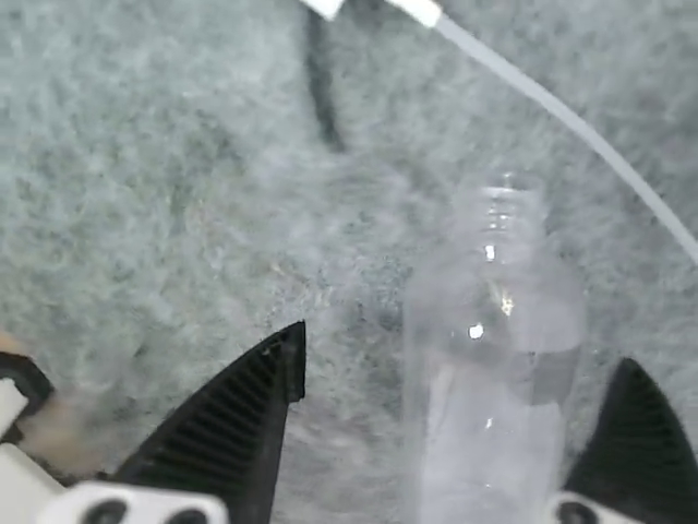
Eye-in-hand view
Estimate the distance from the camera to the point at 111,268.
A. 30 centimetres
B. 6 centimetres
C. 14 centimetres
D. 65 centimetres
C. 14 centimetres
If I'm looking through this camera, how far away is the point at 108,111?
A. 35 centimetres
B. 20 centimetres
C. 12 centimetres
C. 12 centimetres
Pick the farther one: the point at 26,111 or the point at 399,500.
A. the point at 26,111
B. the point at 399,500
B. the point at 399,500
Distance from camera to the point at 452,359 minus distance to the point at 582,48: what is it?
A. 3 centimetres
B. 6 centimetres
A. 3 centimetres
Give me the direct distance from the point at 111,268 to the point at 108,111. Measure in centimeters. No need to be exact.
4 centimetres.
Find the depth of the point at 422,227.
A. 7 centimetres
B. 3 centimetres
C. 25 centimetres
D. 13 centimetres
D. 13 centimetres
